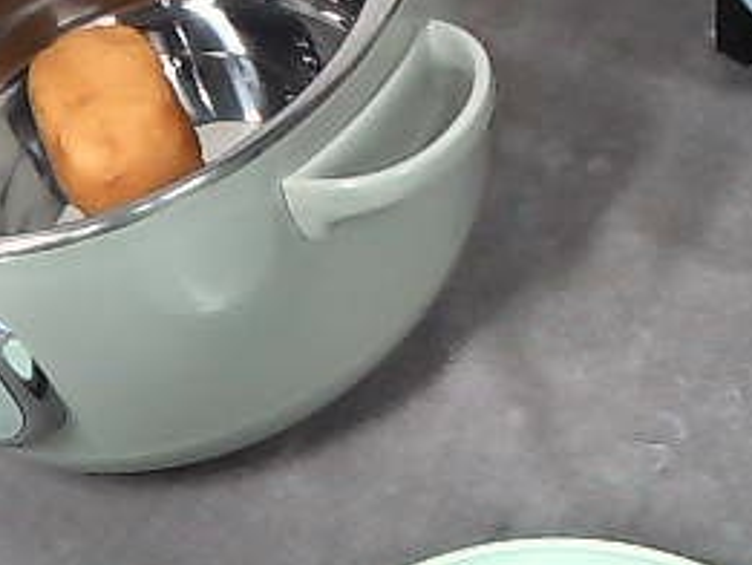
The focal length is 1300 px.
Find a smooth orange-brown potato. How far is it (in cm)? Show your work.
Position in the image: (119, 136)
Opposite edges: (43, 143), (169, 86)
Apparent size = sqrt((169 - 43)^2 + (143 - 86)^2) = 138 px
True size ≈ 4.8 cm
Depth = focal length * true size / apparent size = 1300 * 4.8 / 138 = 45.2 cm
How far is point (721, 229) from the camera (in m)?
0.47
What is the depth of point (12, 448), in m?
0.44
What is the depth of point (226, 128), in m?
0.52
